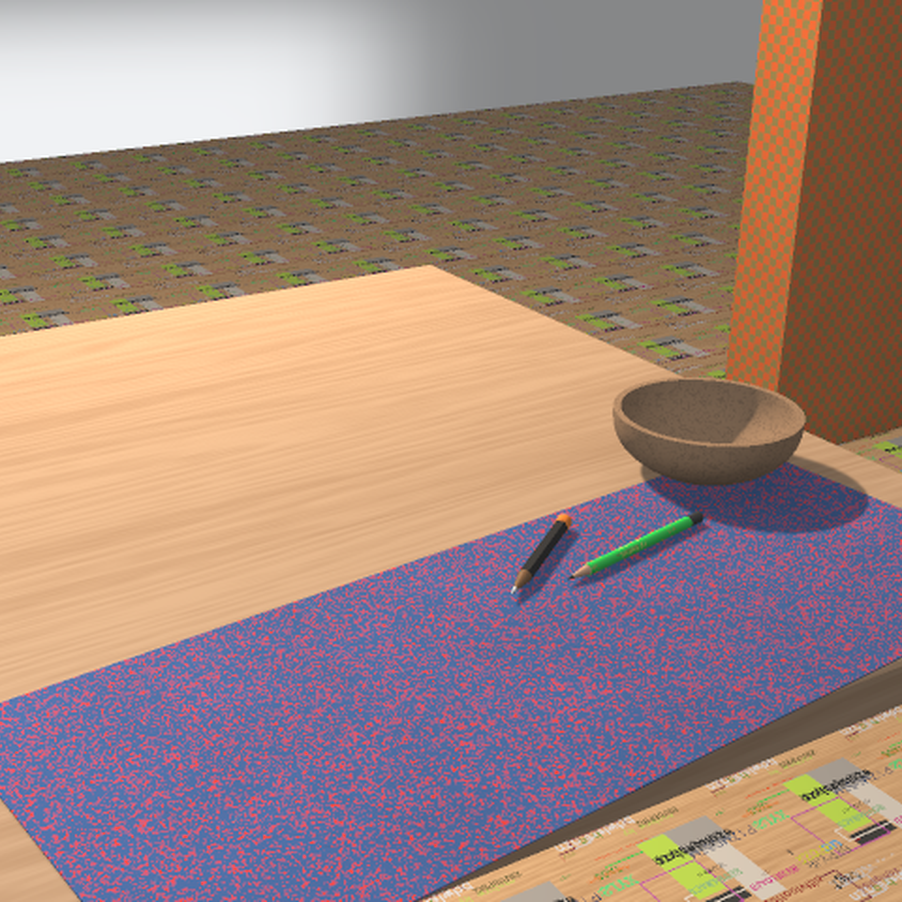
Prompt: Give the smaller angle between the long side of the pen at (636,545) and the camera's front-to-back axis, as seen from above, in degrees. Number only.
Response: 45

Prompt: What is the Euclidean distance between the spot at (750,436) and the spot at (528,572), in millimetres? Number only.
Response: 256

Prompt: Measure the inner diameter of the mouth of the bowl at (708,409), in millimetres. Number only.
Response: 114

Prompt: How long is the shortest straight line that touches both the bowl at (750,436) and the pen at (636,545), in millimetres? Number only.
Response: 32

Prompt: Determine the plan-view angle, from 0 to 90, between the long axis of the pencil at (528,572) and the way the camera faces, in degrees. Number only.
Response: 21

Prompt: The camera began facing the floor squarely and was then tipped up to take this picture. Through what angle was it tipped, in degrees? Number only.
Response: 67

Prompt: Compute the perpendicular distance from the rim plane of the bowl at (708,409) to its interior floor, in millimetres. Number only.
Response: 38

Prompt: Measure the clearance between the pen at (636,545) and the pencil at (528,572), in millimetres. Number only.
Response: 18

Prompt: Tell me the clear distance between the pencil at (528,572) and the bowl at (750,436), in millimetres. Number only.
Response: 80

